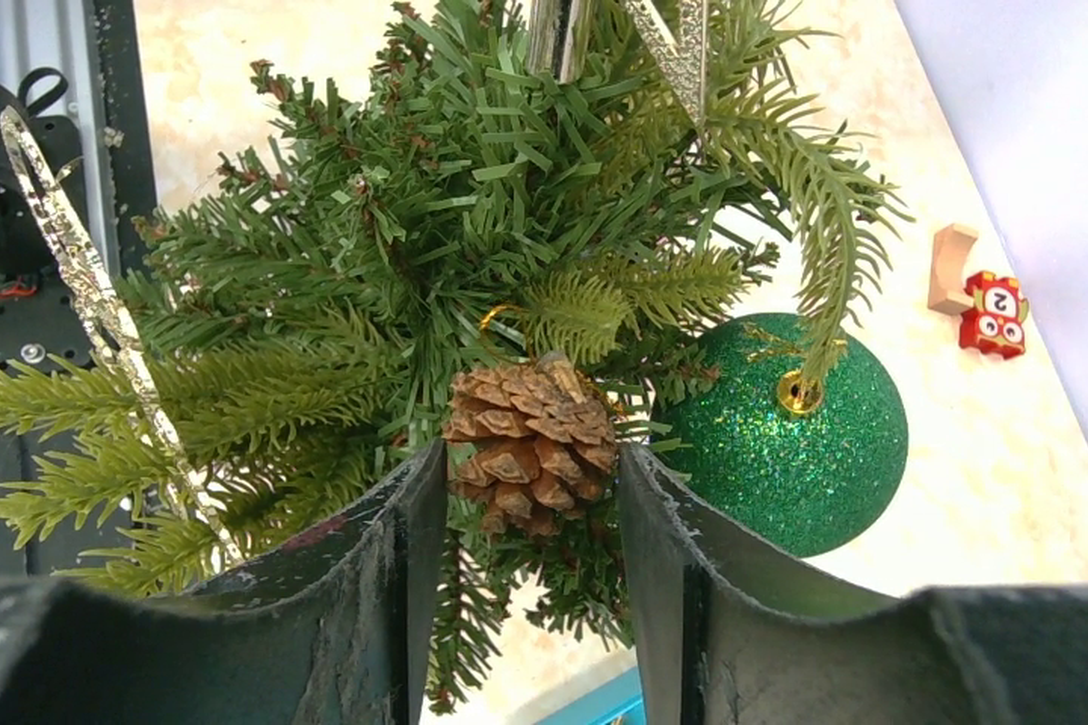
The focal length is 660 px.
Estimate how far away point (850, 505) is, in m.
0.182
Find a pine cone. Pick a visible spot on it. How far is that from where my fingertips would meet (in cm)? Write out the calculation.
Where the fingertips would meet: at (533, 457), depth ≈ 14.9 cm
Pine cone: at (529, 416), depth ≈ 13.9 cm
Ahead = object depth - fingertip depth = 13.9 - 14.9 = -1.0 cm
Right of the fingertips ≈ 0.0 cm
Down from the fingertips ≈ -1.0 cm
Total distance = √(ahead² + right² + down²) = √((-1.0)² + 0.0² + (-1.0)²) = 1.4 cm
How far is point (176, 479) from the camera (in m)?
0.132
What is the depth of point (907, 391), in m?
0.543
